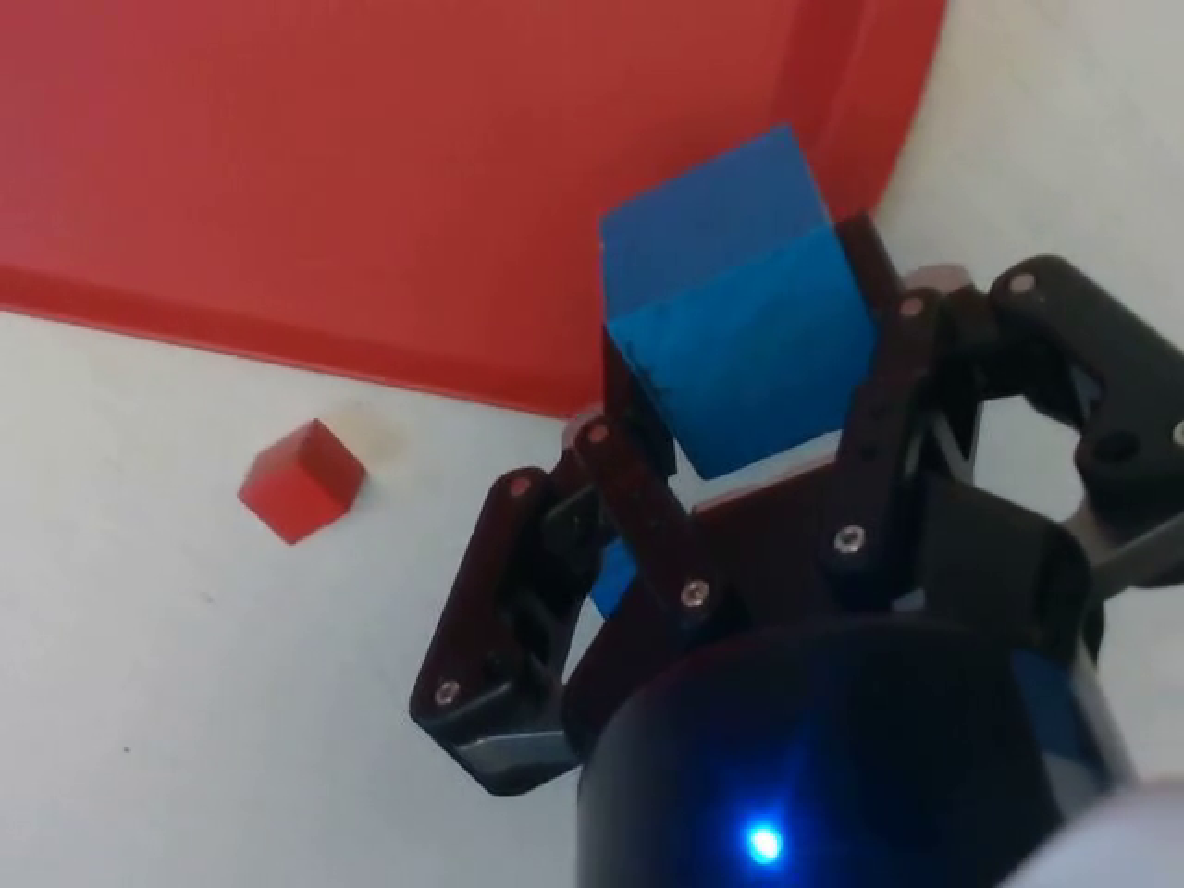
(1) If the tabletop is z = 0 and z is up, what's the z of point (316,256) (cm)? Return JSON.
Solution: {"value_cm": 0.0}
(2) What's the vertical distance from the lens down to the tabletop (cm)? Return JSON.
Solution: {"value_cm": 34.4}
